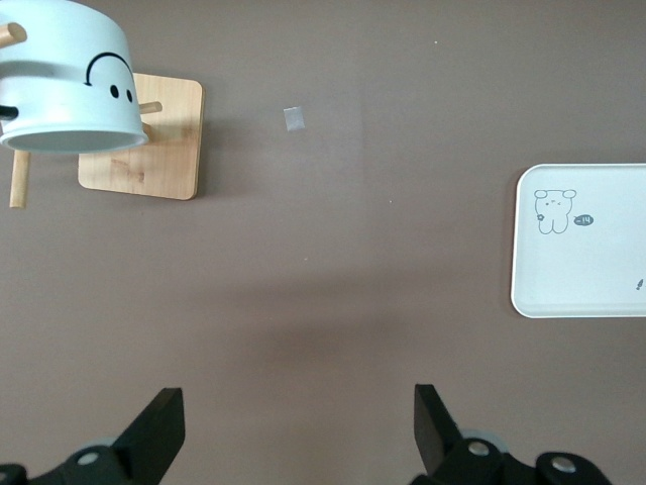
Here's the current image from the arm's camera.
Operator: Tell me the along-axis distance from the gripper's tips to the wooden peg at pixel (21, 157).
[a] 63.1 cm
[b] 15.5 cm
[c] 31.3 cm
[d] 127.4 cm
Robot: b
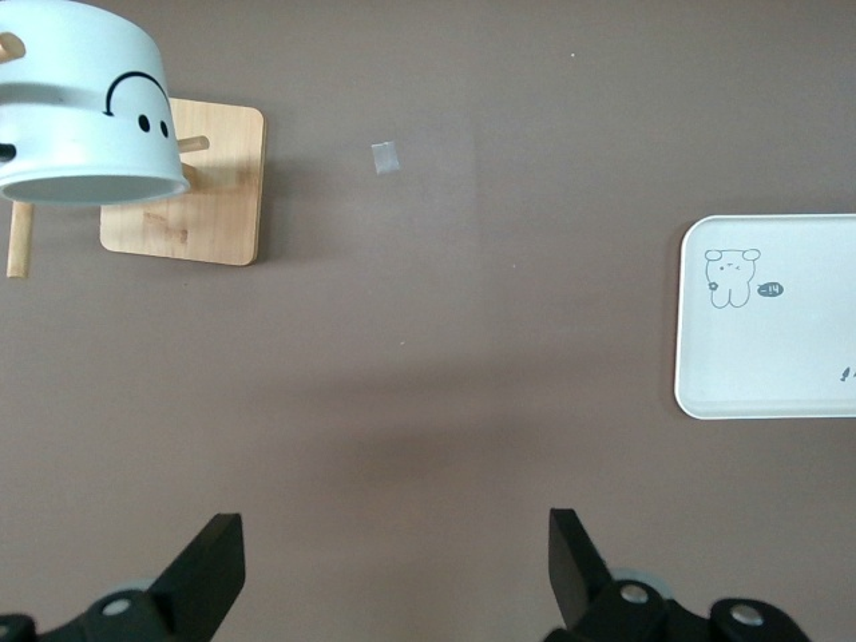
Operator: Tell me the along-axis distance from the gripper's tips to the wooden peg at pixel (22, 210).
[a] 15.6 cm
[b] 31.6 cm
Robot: a
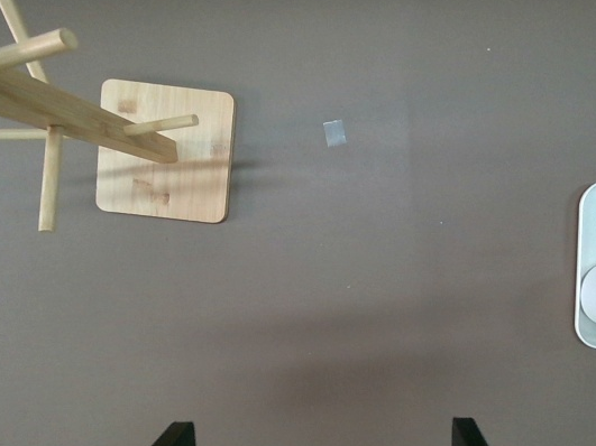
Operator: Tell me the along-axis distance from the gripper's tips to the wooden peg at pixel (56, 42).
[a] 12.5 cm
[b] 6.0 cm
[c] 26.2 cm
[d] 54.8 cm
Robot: b
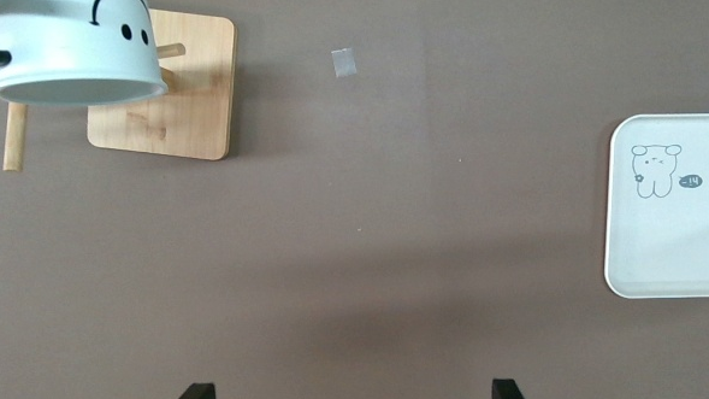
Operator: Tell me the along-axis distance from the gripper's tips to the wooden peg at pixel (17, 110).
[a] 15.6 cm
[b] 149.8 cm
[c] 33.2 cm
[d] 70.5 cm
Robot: a
